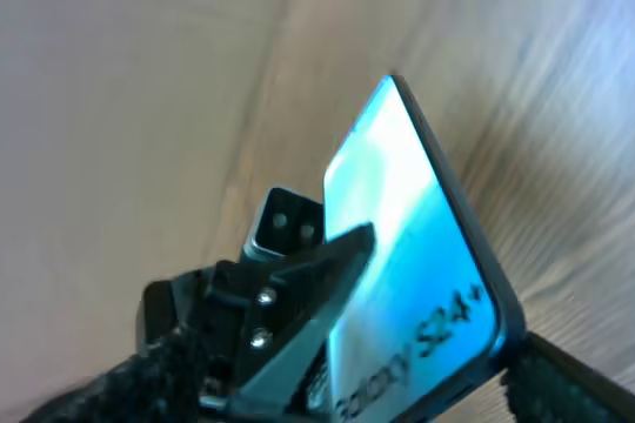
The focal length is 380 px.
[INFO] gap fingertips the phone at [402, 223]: 5.0 cm.
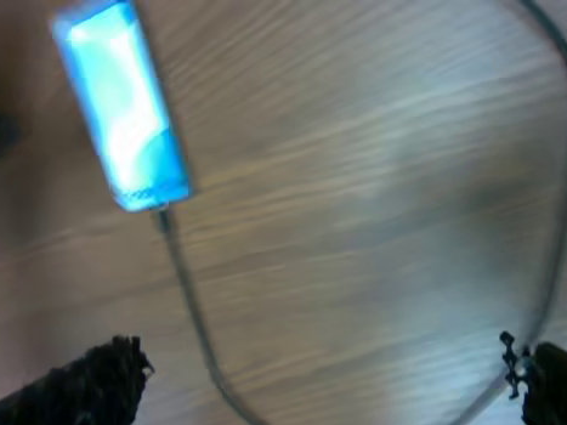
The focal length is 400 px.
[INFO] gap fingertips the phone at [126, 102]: 30.2 cm.
